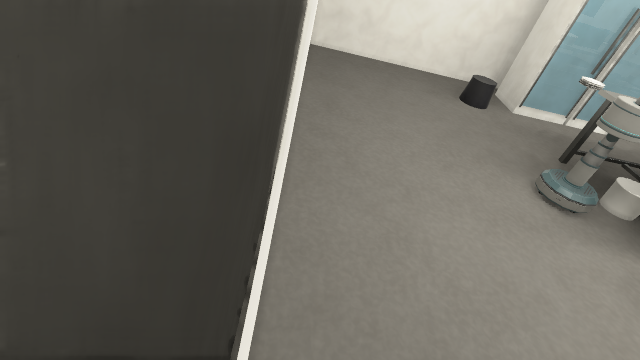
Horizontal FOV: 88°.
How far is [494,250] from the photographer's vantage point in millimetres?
2512

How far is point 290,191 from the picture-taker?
252.6cm

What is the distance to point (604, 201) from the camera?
11.175 feet

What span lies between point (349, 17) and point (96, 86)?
229.80 inches

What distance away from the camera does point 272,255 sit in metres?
2.02

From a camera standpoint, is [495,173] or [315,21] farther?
[315,21]

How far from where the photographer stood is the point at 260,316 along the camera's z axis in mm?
1708

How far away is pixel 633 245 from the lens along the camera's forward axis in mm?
2982

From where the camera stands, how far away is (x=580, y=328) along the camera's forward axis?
2.11m

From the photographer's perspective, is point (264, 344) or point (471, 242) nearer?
point (264, 344)

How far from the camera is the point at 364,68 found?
521.9cm

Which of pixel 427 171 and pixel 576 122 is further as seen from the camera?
pixel 576 122

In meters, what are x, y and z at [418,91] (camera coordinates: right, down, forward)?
(1.454, -1.306, 4.934)

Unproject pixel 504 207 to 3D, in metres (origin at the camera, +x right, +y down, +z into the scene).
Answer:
(1.658, 0.247, 3.003)

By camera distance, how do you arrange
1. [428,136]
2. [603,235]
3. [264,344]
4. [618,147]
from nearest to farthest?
[264,344] < [603,235] < [428,136] < [618,147]

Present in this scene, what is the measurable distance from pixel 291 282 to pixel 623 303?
93.72 inches

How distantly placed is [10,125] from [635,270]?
378.5 cm

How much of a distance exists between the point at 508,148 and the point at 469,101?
1.18 m

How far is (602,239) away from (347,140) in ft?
7.97

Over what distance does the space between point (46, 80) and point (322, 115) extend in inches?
141.39

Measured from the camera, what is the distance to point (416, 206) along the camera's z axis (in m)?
2.73

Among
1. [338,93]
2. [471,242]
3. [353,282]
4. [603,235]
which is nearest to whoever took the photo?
[353,282]

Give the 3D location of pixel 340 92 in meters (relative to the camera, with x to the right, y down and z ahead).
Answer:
(0.261, -1.113, 4.250)
